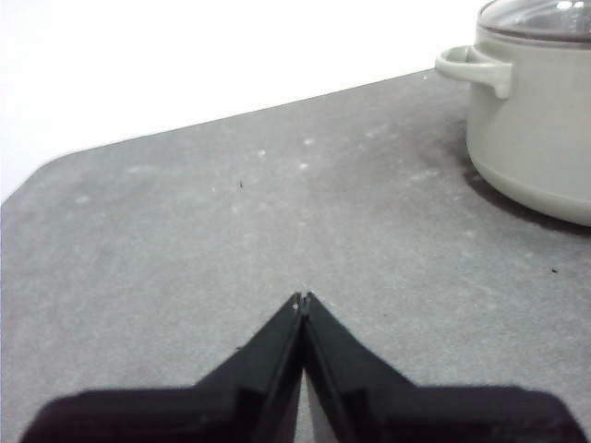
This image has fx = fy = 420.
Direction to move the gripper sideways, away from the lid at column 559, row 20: left.
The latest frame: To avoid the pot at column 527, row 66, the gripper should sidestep left.
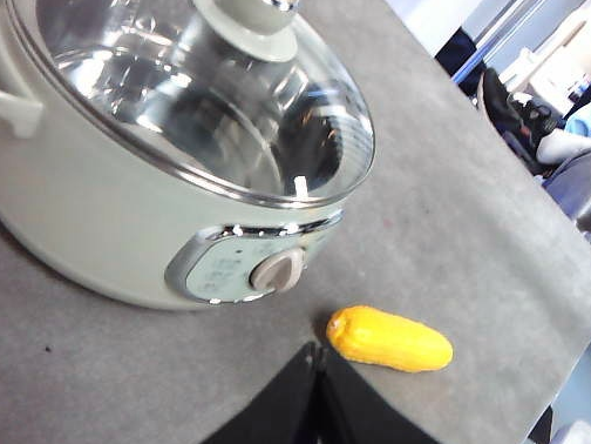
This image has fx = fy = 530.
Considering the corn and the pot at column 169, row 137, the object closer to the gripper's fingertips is the corn.
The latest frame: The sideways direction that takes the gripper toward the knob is left.
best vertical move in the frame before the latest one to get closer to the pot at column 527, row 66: up
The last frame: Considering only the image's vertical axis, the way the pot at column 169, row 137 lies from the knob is up.
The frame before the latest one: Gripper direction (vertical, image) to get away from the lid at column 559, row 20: down.
